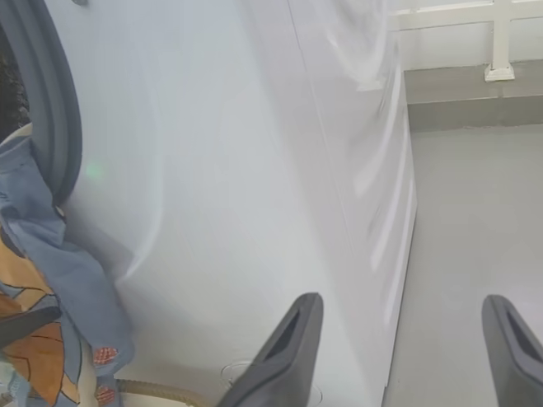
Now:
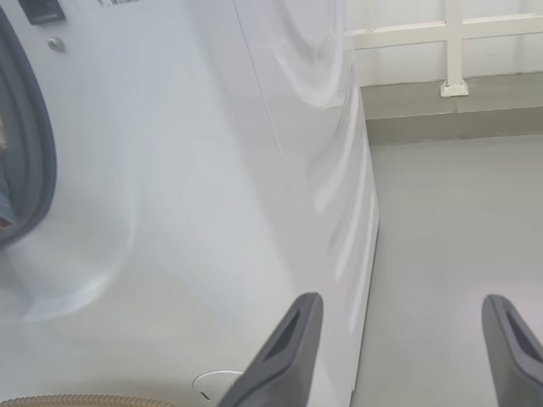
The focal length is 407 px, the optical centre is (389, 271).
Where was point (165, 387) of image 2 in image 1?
[192, 375]
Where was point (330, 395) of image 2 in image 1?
[362, 390]
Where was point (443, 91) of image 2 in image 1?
[488, 74]
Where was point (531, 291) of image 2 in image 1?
out of view
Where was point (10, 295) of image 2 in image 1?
hidden
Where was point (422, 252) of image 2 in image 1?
[461, 244]
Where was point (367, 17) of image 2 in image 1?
out of view
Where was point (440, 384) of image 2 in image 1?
[478, 386]
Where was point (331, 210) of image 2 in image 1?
[370, 195]
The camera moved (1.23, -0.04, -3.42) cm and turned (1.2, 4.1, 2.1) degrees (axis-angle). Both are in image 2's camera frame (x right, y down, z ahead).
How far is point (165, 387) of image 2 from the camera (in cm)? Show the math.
In image 1: (192, 375)
Lens distortion: small
Corrected for the turn = (192, 375) rotated by (-1.2, -4.1, -2.1) degrees = (158, 396)
Disparity in y = 396 - 387 = 9 px, too small to triangulate
Depth by eye ≈ 45.9 cm
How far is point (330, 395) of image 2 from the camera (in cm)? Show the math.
In image 1: (362, 390)
Lens distortion: small
Corrected for the turn = (362, 390) rotated by (-1.2, -4.1, -2.1) degrees = (337, 402)
Disparity in x = 337 - 330 = 7 px, too small to triangulate
Depth by eye ≈ 44.8 cm
